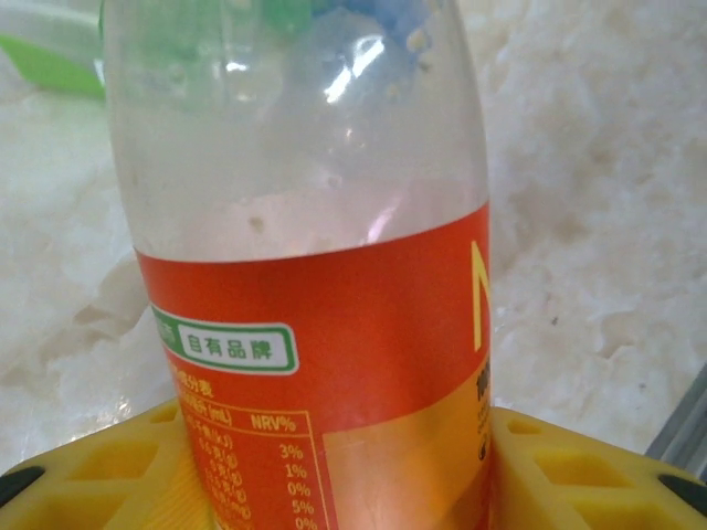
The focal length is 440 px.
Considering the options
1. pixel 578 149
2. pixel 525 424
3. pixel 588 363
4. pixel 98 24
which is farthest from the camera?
pixel 578 149

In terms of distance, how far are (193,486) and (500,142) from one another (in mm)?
281

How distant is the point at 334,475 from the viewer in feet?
0.185

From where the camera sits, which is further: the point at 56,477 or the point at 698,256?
the point at 698,256

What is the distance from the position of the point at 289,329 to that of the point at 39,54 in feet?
0.624

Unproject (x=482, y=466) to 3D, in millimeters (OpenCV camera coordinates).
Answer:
(22, 32, 70)

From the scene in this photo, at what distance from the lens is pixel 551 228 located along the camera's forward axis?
0.294m

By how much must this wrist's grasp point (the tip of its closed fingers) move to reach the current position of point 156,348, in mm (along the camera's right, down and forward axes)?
(-89, 3, 108)

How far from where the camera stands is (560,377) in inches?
10.92

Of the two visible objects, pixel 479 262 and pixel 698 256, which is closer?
pixel 479 262

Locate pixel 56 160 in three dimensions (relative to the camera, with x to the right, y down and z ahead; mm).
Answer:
(-134, -50, 200)

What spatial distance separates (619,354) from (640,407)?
3.9cm

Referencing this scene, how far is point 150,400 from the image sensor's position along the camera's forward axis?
197 millimetres

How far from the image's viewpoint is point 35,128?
199mm

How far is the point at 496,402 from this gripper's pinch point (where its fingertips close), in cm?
19.3

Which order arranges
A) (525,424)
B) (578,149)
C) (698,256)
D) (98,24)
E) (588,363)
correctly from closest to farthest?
(525,424), (98,24), (588,363), (578,149), (698,256)

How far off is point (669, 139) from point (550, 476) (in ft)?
1.302

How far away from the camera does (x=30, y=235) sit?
0.628 feet

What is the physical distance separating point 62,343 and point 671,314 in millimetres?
390

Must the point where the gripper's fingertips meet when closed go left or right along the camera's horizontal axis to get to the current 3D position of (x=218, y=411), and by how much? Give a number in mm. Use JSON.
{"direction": "left", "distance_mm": 18}

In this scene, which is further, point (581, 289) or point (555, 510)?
point (581, 289)

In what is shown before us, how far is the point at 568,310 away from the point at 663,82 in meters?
0.231

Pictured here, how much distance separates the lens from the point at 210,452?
0.061 m

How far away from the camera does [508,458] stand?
0.247 feet

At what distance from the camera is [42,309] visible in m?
0.189

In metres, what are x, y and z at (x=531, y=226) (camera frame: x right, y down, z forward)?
(0.124, -0.028, 0.289)

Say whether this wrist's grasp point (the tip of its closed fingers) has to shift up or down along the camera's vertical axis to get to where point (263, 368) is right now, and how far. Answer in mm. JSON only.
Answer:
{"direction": "up", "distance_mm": 22}
